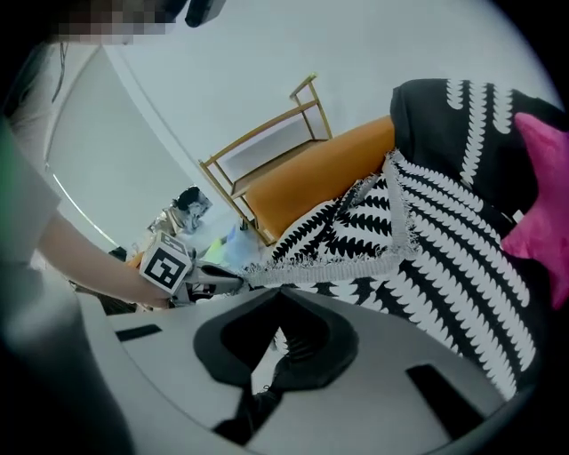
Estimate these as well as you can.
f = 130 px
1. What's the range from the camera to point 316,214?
approximately 14.6 in
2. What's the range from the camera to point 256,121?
approximately 29.2 in
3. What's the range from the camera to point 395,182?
approximately 11.1 in
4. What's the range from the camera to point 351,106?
approximately 21.0 in
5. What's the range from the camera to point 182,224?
approximately 38.0 in
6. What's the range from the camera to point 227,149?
approximately 21.2 in
